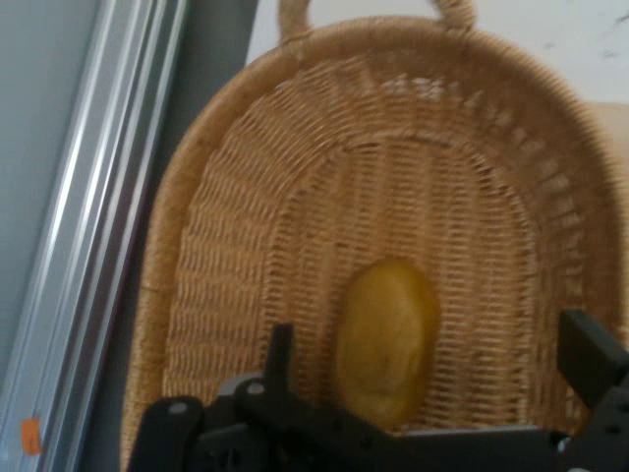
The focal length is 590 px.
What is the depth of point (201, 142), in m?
0.356
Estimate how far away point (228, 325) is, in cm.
37.4
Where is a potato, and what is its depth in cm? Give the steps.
Position in the image: (385, 338)
Opposite edges: (336, 332), (432, 353)
Apparent size = √((432 - 336)² + (353 - 332)²) = 98 px
Real size ≈ 5.6 cm
Depth = focal length × real size / apparent size = 590 × 5.6 / 98 = 33.7 cm
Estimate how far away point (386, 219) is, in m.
0.367
